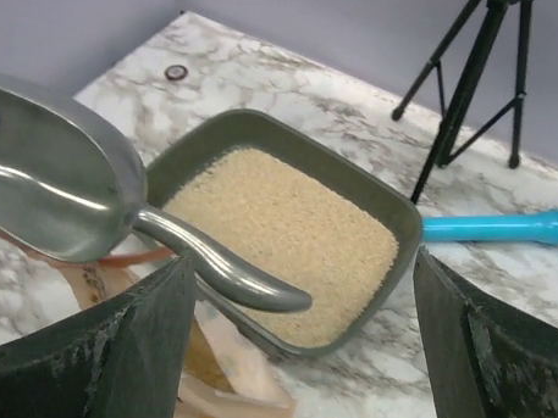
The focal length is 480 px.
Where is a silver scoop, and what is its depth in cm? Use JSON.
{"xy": [56, 177], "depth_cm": 24.6}
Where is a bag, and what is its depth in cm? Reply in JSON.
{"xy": [232, 406], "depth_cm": 36.6}
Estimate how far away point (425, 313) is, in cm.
13.3
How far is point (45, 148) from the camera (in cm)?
23.8
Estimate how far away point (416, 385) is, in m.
0.551
